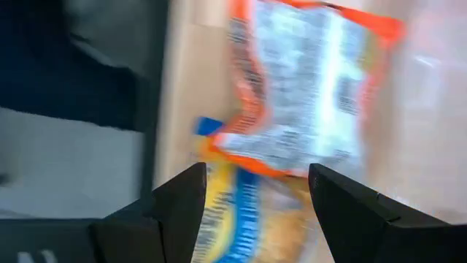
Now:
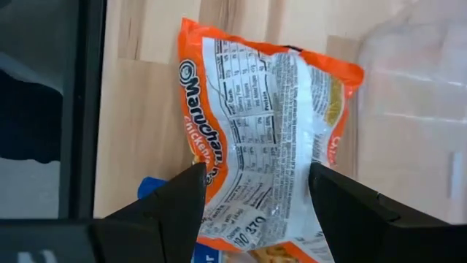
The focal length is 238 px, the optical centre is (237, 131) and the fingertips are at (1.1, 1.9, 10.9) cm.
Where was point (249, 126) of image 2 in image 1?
[287, 70]
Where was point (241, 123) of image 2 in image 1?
[281, 67]
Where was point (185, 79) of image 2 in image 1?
[234, 34]
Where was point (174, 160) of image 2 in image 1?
[225, 101]
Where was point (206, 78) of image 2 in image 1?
[254, 32]
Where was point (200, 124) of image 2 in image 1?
[246, 71]
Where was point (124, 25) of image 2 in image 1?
out of view
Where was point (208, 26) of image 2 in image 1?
out of view
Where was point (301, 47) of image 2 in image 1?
[341, 6]
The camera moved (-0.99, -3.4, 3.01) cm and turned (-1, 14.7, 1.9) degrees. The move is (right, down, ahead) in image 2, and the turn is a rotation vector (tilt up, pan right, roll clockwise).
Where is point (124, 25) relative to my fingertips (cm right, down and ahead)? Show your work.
Same point in image 1: out of view, so can't triangulate
Depth by eye ≈ 13.7 cm
Right of the camera = (x - centre x) × depth / focal length = (124 - 237) × 13.7 / 238 = -6.5 cm
Down from the camera = (y - centre y) × depth / focal length = (25 - 131) × 13.7 / 238 = -6.1 cm
From the fingertips = (right, down, depth) - fingertips = (-6.5, -6.1, 13.7) - (1.1, 1.9, 10.9) = (-7.6, -8.0, 2.8) cm
Between the fingers? no
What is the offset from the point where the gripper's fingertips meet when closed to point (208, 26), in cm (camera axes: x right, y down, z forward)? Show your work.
Same point in image 1: out of view, so can't triangulate
Depth by eye ≈ 13.3 cm
Right of the camera = (x - centre x) × depth / focal length = (208 - 237) × 13.3 / 238 = -1.6 cm
Down from the camera = (y - centre y) × depth / focal length = (26 - 131) × 13.3 / 238 = -5.9 cm
From the fingertips = (right, down, depth) - fingertips = (-1.6, -5.9, 13.3) - (1.1, 1.9, 10.9) = (-2.7, -7.8, 2.4) cm
Between the fingers? no
